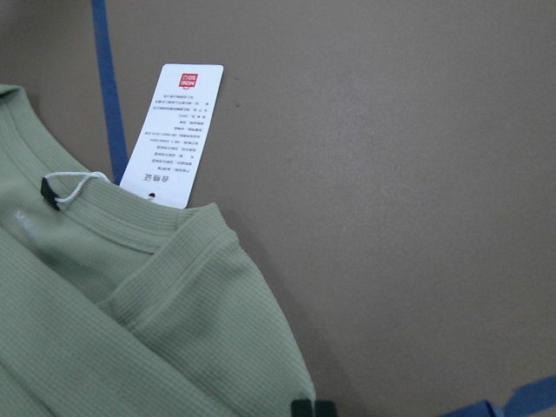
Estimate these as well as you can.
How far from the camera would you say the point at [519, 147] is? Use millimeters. ~204 mm.
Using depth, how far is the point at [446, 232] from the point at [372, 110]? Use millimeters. ~80 mm.
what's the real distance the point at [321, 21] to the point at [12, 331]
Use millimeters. ~245 mm.
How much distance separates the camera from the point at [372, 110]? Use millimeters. ~225 mm.
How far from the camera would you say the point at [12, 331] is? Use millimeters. ~179 mm.
